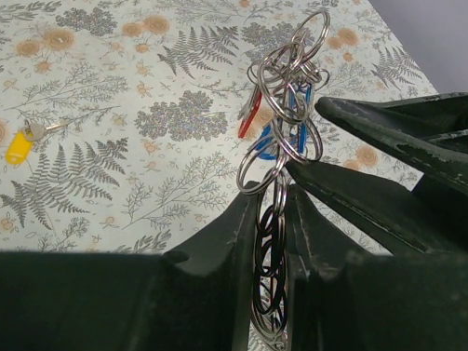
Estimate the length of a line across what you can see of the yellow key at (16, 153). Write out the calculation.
Real size ≈ 3.5 cm
Edges: (12, 163), (25, 137)
Size in the image = √((25 − 12)² + (163 − 137)²) = 29 px
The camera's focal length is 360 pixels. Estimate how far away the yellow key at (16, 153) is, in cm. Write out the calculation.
Distance from the camera = focal length × real size ÷ size in the image = 360 × 3.5 ÷ 29 = 43.4 cm
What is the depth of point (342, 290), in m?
0.040
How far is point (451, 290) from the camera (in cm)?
3.2
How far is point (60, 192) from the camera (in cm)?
43.7
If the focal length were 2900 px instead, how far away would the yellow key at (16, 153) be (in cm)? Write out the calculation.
Distance from the camera = focal length × real size ÷ size in the image = 2900 × 3.5 ÷ 29 = 350.0 cm
